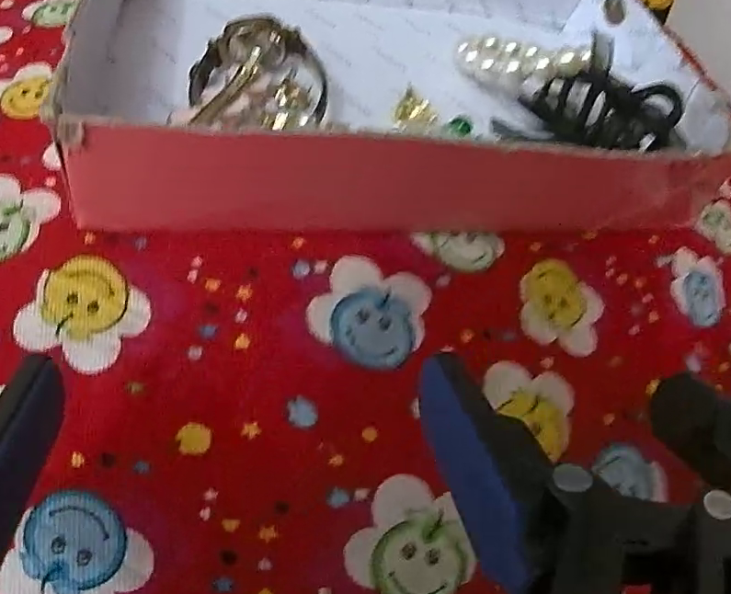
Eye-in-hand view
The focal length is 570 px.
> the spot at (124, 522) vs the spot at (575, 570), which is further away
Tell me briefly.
Looks like the spot at (124, 522).
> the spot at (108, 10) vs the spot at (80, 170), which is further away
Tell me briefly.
Looks like the spot at (108, 10).
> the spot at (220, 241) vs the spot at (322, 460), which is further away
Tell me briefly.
Looks like the spot at (220, 241).
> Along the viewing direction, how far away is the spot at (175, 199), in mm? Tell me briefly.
Maybe 155 mm.
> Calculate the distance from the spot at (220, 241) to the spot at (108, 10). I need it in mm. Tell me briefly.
Around 123 mm.
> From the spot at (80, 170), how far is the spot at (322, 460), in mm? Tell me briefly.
Best guess: 102 mm.
